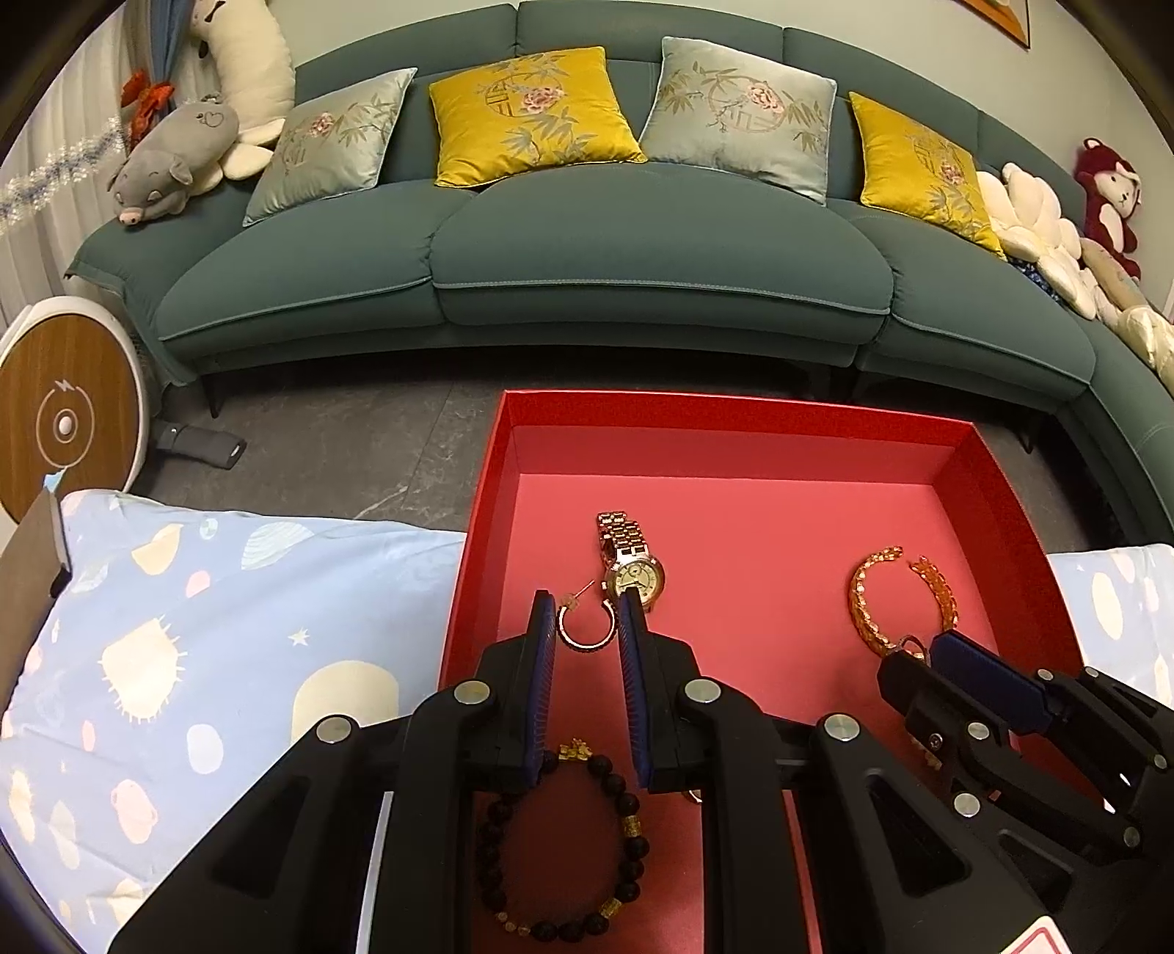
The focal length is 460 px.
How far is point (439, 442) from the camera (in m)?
0.794
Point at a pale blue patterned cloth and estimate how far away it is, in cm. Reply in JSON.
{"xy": [246, 621], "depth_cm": 15.7}
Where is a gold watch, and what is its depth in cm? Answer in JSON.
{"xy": [629, 564], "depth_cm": 16.5}
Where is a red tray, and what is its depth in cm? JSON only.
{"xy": [760, 501], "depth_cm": 20.4}
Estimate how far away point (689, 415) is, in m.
0.185
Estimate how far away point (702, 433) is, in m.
0.192
